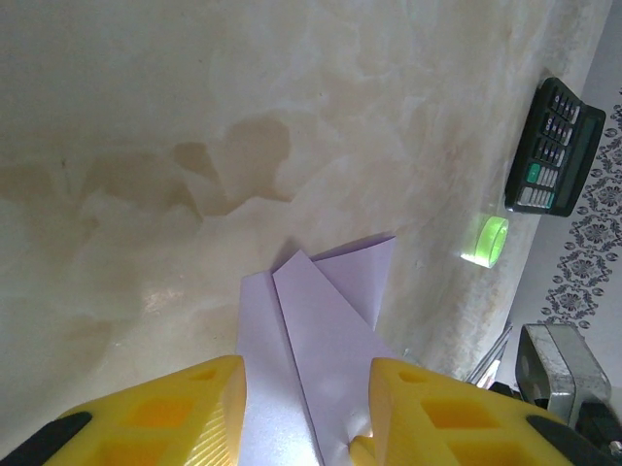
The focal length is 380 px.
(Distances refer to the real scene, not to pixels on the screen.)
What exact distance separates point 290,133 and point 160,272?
56 millimetres

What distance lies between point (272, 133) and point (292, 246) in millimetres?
41

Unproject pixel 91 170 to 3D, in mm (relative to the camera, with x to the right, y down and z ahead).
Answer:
(-44, -14, 78)

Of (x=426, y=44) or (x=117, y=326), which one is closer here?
(x=117, y=326)

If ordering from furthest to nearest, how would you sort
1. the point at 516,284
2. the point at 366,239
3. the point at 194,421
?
1. the point at 516,284
2. the point at 366,239
3. the point at 194,421

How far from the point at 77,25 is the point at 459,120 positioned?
0.650 ft

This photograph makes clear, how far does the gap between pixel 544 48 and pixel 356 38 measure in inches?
10.60

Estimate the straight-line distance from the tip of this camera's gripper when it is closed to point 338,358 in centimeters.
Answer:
9.7

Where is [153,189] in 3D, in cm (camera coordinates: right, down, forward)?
(-3.5, -1.1, 8.9)

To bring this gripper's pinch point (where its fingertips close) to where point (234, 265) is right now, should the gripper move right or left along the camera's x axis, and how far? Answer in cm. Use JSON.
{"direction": "left", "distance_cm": 2.2}

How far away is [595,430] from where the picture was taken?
0.15 meters

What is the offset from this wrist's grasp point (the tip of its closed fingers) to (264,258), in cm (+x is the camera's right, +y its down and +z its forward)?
(-1.4, -2.7, 3.3)

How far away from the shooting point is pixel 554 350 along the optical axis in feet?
0.58

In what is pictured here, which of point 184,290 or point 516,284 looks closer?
point 184,290

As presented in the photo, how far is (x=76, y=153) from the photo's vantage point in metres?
0.07

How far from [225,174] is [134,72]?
0.03 metres

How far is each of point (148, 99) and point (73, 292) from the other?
45 mm

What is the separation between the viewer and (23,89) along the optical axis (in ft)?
0.21

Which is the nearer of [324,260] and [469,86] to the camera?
[324,260]

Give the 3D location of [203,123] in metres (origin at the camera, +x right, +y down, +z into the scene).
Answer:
(-0.025, -0.028, 0.094)

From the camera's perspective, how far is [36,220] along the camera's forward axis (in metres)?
0.07

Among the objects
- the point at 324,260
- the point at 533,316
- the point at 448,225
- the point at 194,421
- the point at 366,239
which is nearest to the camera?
the point at 194,421

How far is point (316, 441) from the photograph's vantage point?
0.20m

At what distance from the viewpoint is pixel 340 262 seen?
163 mm

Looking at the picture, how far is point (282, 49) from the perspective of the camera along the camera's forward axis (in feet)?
0.35

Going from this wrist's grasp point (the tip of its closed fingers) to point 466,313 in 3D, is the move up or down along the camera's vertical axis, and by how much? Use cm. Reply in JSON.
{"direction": "down", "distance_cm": 4.3}

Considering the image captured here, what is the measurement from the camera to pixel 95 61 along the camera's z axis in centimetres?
7.2
